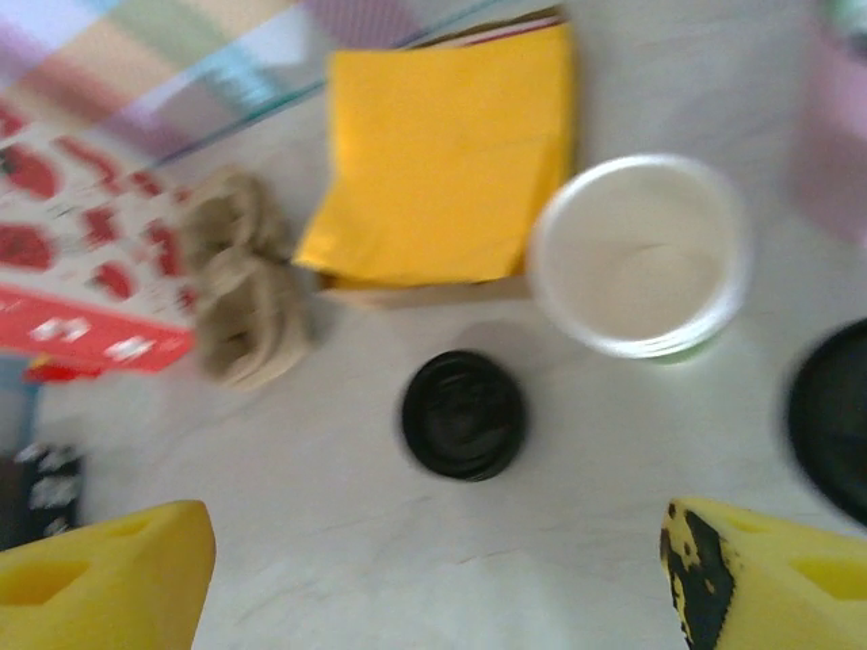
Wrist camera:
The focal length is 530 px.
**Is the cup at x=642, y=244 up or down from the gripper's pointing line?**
down

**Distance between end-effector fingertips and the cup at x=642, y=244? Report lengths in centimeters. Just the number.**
26.6

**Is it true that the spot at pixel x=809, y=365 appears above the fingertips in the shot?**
yes

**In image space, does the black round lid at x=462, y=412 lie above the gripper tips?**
yes

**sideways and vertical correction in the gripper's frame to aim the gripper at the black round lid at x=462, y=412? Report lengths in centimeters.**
right by 2.3; down by 15.3

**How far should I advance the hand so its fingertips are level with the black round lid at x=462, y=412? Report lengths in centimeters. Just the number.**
25.0

